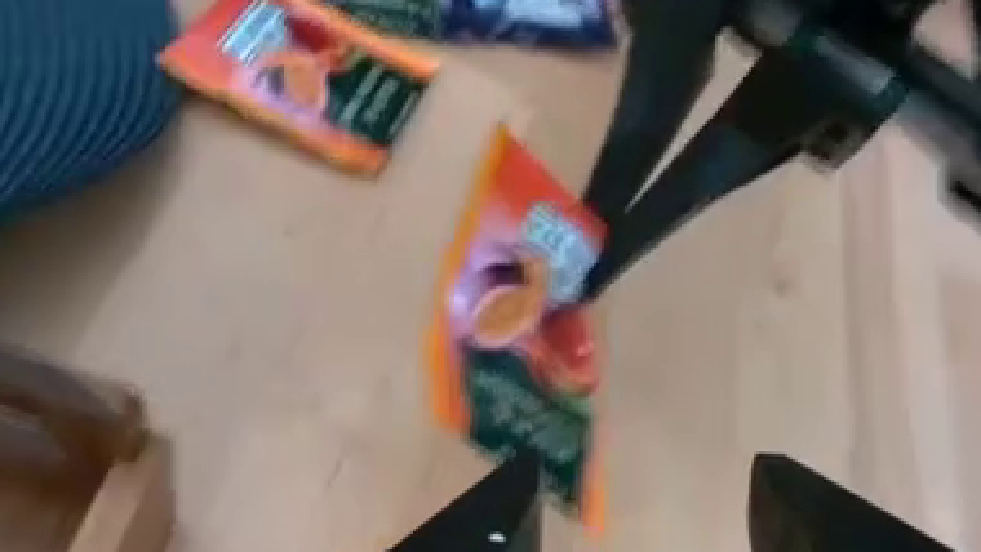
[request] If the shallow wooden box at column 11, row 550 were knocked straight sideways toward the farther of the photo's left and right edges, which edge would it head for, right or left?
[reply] right
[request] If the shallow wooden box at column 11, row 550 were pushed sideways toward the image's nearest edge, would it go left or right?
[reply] left
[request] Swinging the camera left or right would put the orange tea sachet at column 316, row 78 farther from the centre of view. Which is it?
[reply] right
